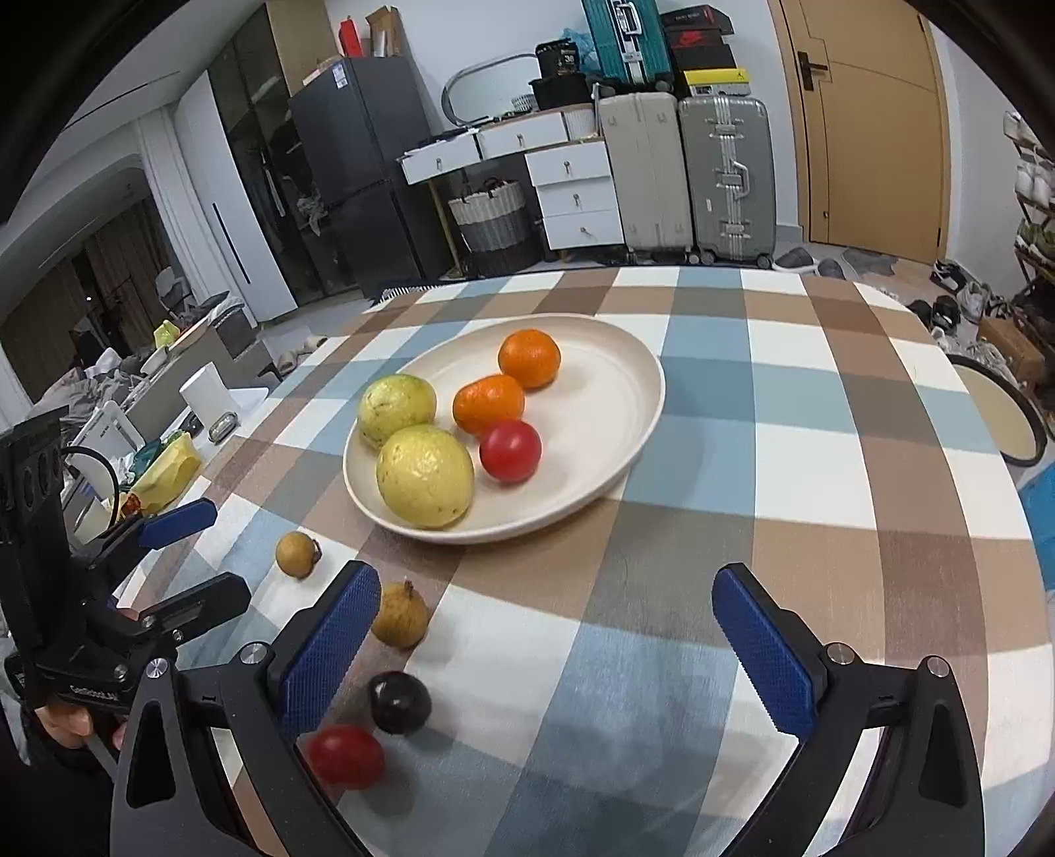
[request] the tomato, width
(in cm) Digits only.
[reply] 3.5
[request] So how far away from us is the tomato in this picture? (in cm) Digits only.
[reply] 20.8
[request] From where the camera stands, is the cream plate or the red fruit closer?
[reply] red fruit
